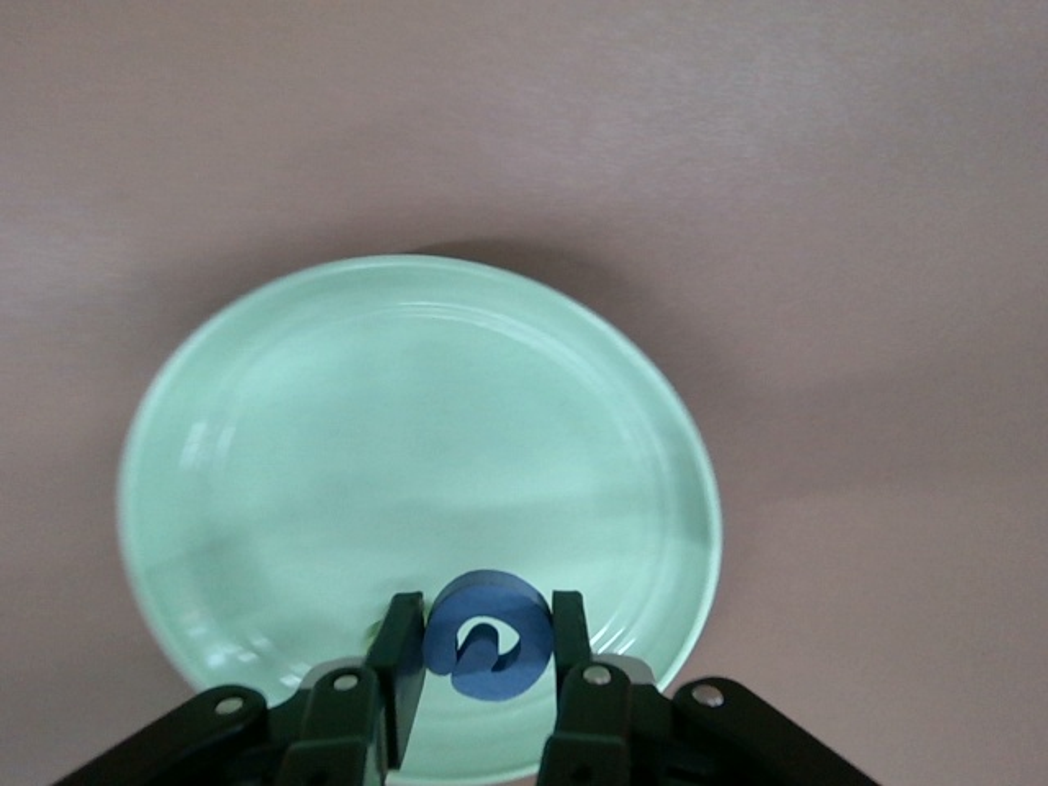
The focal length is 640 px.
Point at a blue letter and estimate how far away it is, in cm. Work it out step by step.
Pixel: (487, 636)
Opposite edges: (461, 693), (519, 578)
Size in the image = √((519 − 461)² + (693 − 578)²) = 129 px
True size ≈ 3.0 cm
Distance from the camera = focal length × true size ÷ size in the image = 640 × 3.0 ÷ 129 = 14.9 cm
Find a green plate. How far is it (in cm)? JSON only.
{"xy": [416, 493], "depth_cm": 22.9}
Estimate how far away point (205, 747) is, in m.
0.098
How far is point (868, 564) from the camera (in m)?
0.236
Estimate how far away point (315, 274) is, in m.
0.184
